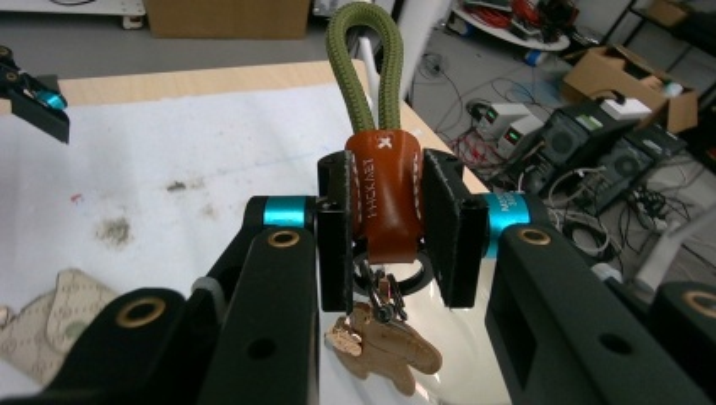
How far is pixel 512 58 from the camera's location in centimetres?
246.2

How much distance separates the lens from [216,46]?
5.577 feet

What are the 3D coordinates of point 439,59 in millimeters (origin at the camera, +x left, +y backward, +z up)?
(-490, -2175, 845)

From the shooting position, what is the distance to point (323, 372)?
0.269 m

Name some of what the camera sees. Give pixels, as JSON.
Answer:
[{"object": "small tan charm", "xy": [384, 346]}]

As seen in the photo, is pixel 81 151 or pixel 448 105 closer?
pixel 81 151

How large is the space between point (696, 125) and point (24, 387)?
2.848 metres

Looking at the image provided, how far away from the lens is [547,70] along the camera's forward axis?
2.472m

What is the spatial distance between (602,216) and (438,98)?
0.916 meters

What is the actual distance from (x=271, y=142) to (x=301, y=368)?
39.8 centimetres

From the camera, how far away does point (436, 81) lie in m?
1.987

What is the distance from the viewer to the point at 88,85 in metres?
0.417

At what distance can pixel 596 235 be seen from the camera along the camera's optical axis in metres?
1.425

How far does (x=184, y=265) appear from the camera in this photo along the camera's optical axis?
299 millimetres

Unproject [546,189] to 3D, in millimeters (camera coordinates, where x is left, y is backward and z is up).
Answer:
(-758, -1469, 49)

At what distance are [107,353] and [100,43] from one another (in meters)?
1.924

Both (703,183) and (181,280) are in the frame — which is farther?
(703,183)

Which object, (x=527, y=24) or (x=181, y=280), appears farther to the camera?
(x=527, y=24)
